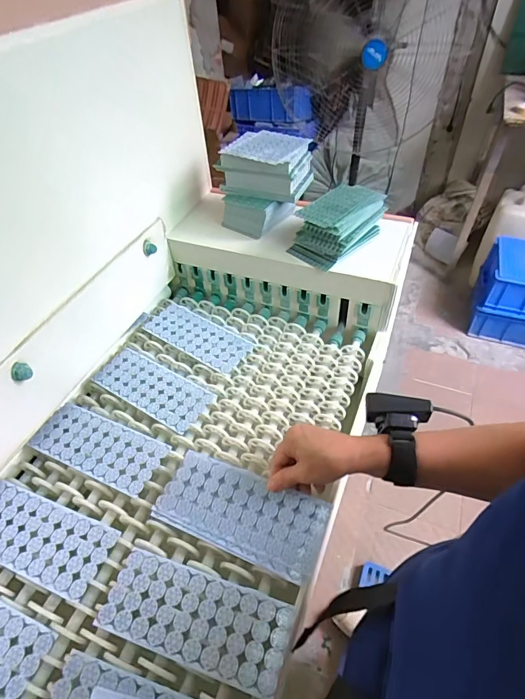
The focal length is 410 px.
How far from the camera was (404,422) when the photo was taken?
439 millimetres

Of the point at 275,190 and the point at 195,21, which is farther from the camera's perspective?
the point at 195,21

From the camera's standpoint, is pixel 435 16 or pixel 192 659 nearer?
pixel 192 659

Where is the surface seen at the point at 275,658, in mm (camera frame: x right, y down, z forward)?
(13, 299, 384)

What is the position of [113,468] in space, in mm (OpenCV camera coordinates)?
(-196, 159, 537)

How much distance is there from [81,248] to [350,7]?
4.346 feet

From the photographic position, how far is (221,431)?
0.577m

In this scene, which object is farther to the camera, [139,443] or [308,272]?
[308,272]

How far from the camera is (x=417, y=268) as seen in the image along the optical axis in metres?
2.380

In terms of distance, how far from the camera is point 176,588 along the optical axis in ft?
1.413

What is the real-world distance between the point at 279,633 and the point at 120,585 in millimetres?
177

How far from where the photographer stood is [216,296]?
80.4 centimetres

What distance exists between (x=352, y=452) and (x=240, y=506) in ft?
0.499

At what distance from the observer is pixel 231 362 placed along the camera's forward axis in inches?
26.01

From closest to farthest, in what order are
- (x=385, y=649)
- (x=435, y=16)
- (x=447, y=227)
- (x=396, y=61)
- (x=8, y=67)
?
(x=385, y=649)
(x=8, y=67)
(x=435, y=16)
(x=396, y=61)
(x=447, y=227)

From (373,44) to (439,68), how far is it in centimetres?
41.8

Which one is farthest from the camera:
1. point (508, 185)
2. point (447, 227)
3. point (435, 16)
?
point (447, 227)

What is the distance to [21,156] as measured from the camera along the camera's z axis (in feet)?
2.045

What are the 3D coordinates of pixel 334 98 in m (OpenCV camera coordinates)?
(0.399, -1.387, 2.312)

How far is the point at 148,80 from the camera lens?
2.062 feet

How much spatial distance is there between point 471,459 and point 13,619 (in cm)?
50.7

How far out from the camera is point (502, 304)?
70.83 inches

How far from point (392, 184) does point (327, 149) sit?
45.0 cm
